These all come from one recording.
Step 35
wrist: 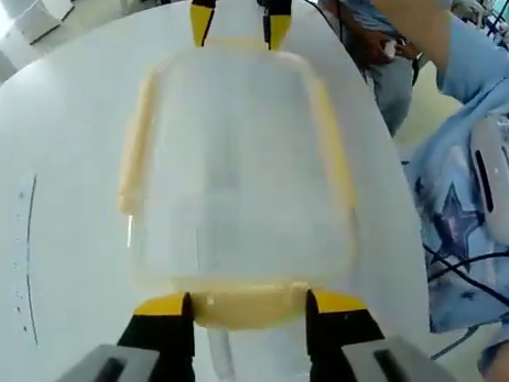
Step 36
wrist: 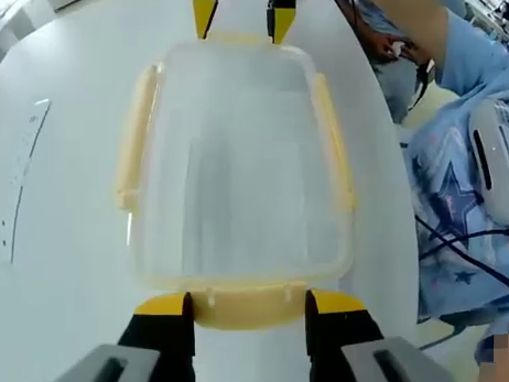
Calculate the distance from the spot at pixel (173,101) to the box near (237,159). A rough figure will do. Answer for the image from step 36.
4 in

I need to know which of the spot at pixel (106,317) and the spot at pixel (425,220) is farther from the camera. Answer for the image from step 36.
The spot at pixel (425,220)

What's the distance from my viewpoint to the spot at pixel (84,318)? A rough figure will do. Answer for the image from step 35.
8 in

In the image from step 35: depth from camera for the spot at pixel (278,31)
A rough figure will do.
7 in

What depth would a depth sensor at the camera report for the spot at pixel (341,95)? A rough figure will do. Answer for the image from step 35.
12 in

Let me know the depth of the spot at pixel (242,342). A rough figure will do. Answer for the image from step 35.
8 in

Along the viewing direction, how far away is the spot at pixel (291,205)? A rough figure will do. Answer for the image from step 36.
9 in

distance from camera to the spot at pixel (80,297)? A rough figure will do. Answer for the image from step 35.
8 in

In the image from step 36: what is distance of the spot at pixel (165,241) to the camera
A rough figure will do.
9 in

